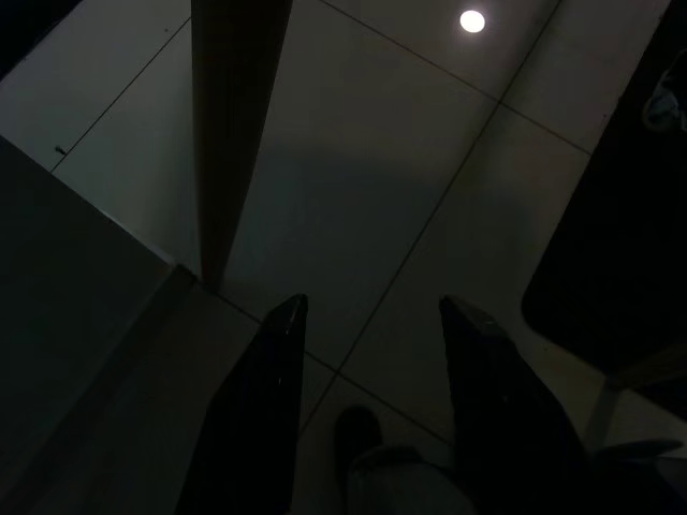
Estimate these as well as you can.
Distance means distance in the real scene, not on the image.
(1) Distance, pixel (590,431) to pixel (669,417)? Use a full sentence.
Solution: In the real scene, pixel (590,431) and pixel (669,417) are separated by 13.7cm, point to point.
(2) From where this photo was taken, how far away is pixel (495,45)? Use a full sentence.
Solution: The z-distance from the camera to pixel (495,45) is 85.5cm.
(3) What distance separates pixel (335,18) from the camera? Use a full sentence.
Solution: The camera sees pixel (335,18) at a depth of 84.3cm.
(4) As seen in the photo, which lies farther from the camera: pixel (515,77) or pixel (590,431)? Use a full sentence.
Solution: In this photo, of pixel (515,77) and pixel (590,431), the more distant one is pixel (515,77).
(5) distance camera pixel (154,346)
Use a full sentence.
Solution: Seen from the camera, pixel (154,346) lies at a depth of 65.3cm.
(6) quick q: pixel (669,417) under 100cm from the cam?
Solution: yes
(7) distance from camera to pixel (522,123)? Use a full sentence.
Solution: In this image, the depth of pixel (522,123) is roughly 82.6cm.
